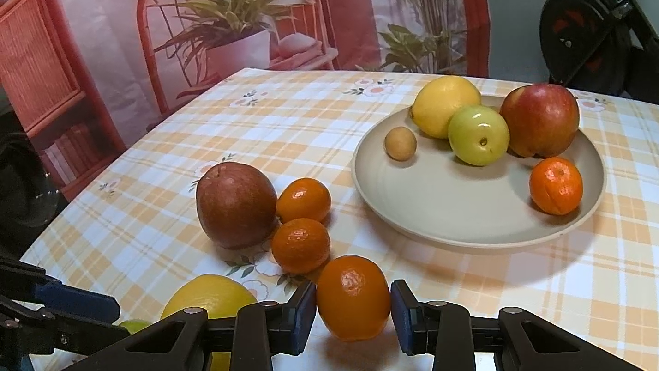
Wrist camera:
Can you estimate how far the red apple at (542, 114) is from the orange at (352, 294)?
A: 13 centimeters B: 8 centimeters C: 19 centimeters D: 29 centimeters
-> C
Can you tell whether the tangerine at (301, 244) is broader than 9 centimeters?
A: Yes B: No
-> B
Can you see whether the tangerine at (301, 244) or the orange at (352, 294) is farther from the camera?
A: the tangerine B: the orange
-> A
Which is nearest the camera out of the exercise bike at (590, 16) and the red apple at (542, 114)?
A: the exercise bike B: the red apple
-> B
